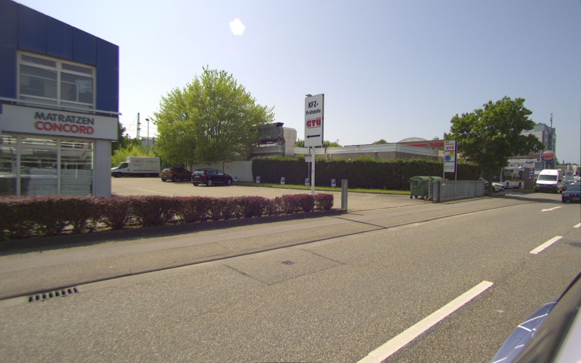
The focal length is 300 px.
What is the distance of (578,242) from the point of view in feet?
24.1

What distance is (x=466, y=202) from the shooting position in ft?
58.9

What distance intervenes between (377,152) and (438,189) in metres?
14.4

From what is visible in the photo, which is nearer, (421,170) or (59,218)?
(59,218)

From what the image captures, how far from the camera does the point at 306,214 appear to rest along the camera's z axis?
10190 mm

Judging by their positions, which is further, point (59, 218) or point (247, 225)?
point (247, 225)

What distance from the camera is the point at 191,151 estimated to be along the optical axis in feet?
122

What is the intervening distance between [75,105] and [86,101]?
0.42m

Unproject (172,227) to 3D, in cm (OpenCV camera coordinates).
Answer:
(-272, 114, 717)

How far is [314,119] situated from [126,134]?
191 feet

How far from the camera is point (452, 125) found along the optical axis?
27.5 meters

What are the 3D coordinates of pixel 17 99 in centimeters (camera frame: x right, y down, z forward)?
(-976, -275, 1088)

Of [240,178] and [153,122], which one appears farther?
[153,122]

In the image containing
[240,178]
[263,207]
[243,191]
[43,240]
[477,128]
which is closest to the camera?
[43,240]

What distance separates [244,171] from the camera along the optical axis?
3418 cm

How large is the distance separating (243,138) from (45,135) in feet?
72.0

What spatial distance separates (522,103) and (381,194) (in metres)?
14.0

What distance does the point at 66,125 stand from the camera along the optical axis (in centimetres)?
1173

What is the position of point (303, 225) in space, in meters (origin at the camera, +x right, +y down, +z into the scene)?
(0.47, 1.32, 8.67)

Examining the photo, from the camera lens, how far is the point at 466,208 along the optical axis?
14.9m

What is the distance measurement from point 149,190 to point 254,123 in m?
15.9

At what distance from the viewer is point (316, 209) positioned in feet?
37.3

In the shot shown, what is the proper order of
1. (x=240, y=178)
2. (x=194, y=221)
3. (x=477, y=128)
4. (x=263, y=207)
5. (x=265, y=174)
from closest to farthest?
1. (x=194, y=221)
2. (x=263, y=207)
3. (x=477, y=128)
4. (x=265, y=174)
5. (x=240, y=178)
